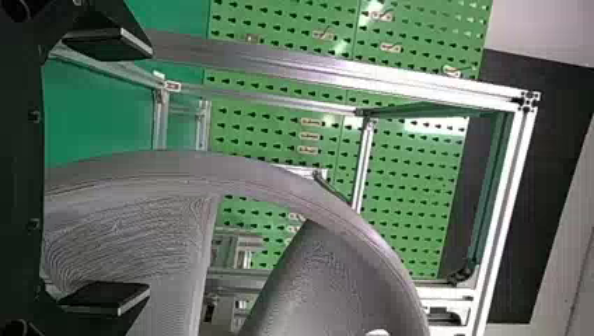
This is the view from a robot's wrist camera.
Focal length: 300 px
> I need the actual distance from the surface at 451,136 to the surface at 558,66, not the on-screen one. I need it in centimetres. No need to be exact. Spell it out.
Fifty-seven centimetres
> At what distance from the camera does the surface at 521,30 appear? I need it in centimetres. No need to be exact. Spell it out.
One hundred twenty-two centimetres
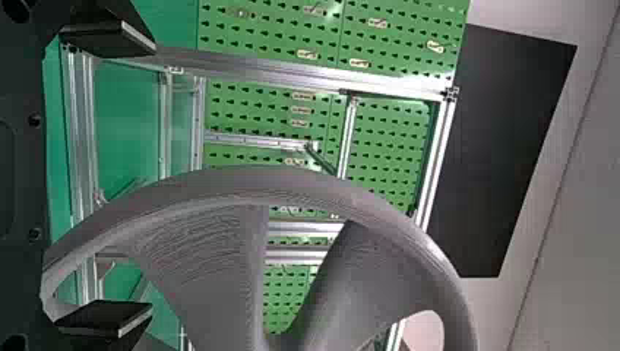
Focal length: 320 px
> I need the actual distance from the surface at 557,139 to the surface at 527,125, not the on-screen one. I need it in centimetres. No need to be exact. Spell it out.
Twenty-four centimetres
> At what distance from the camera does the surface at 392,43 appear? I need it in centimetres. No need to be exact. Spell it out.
One hundred nineteen centimetres
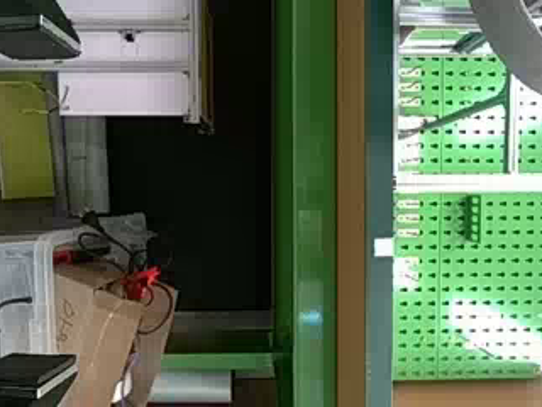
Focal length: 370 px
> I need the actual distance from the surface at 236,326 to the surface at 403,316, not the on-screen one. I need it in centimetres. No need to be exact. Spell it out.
Fifty-nine centimetres
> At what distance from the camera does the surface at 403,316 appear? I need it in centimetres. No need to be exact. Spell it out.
One hundred twenty-eight centimetres
